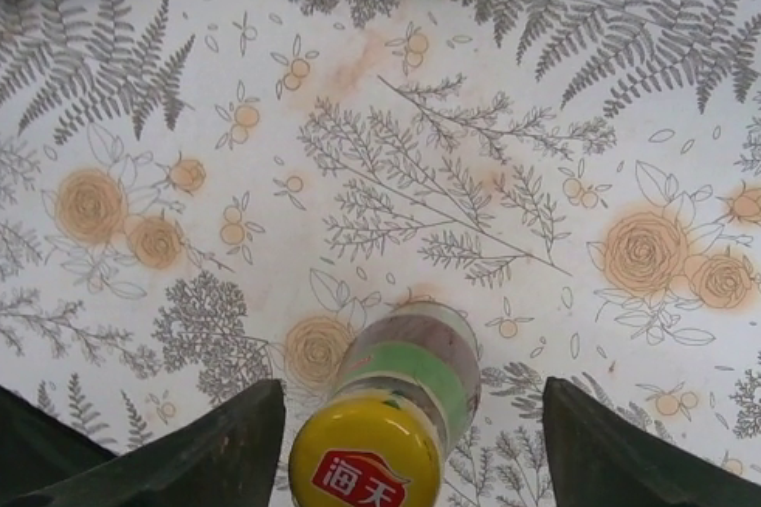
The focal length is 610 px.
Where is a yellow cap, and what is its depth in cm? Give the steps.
Location: (363, 456)
Endpoints: (289, 469), (440, 469)
Apparent size = 440 - 289 = 151 px
True size ≈ 3.2 cm
Depth = focal length * true size / apparent size = 610 * 3.2 / 151 = 12.9 cm
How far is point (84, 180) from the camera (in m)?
0.32
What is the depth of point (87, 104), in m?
0.32
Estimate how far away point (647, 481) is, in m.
0.08
